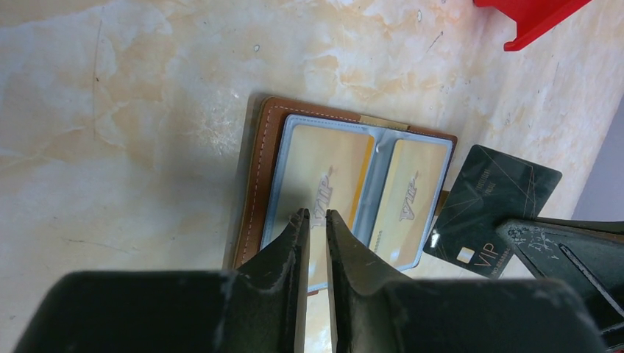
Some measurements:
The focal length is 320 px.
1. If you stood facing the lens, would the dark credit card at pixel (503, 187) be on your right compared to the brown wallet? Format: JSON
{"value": "no"}
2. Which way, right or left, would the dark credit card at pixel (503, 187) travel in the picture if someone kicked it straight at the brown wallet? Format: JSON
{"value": "left"}
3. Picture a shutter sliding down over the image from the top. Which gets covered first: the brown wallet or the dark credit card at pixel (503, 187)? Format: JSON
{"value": "the brown wallet"}
